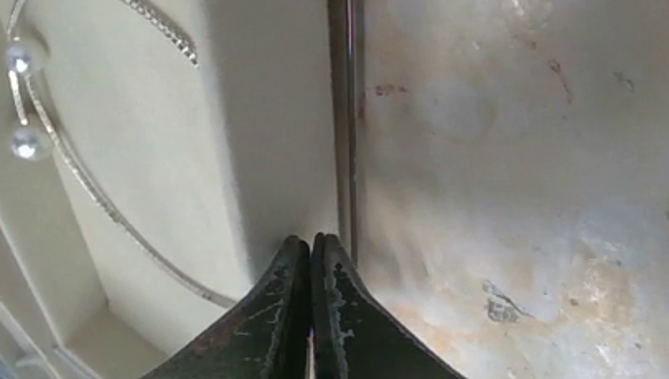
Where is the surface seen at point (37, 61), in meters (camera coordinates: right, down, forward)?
(-0.090, -0.039, 0.212)

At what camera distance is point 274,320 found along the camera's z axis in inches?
3.81

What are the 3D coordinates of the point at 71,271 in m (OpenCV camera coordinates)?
(-0.105, 0.032, 0.286)

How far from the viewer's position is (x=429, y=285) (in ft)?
0.55

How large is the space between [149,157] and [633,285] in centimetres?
13.5

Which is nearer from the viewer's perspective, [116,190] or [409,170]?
[409,170]

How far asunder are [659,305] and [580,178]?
0.092 ft

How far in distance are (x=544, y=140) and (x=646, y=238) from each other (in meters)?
0.02

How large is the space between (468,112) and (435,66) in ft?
0.03

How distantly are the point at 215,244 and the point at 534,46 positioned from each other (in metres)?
0.12

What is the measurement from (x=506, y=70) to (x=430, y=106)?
0.77 inches

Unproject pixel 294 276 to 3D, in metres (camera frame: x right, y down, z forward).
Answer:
(-0.007, 0.014, 0.118)

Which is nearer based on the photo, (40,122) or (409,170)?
(409,170)

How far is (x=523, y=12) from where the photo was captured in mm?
110

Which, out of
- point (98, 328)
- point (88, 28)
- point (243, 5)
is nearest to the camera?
point (243, 5)

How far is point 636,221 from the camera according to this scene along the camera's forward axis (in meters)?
0.12

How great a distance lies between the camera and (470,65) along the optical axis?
0.402 ft

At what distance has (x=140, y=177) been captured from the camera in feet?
0.71

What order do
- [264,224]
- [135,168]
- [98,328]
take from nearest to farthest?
1. [264,224]
2. [135,168]
3. [98,328]

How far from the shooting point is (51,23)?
0.20m

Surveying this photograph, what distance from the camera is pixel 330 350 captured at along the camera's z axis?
0.291 ft

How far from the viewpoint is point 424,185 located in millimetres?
149

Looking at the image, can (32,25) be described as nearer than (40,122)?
Yes
